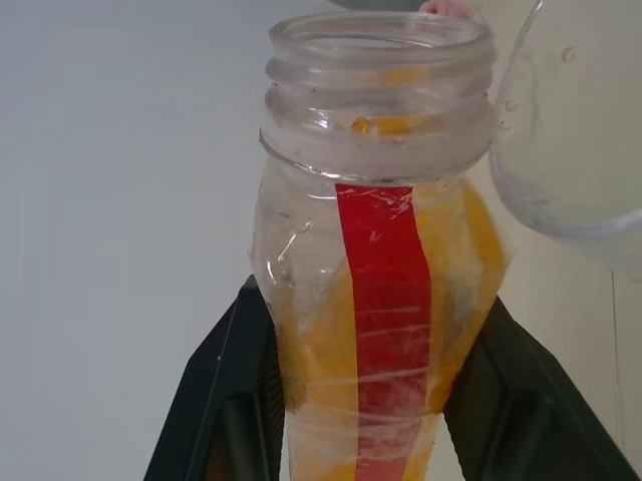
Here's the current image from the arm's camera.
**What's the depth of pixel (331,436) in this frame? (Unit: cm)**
It's 7.4 cm away.

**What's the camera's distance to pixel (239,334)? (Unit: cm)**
The depth is 6.5 cm.

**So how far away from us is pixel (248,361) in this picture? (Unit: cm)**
It's 6.0 cm away.

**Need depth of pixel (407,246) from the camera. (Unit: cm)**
Its depth is about 6.3 cm.

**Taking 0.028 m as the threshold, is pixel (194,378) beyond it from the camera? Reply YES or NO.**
YES

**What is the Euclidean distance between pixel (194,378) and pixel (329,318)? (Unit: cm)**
That's roughly 2.3 cm.

